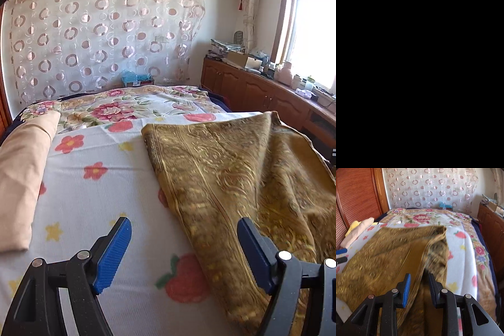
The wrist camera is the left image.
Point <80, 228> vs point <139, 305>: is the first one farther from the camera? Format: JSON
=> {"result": true}
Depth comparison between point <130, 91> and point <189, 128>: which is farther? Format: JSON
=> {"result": "point <130, 91>"}
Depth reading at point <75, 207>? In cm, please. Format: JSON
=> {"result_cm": 17.8}
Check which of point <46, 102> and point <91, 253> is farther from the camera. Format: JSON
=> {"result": "point <46, 102>"}
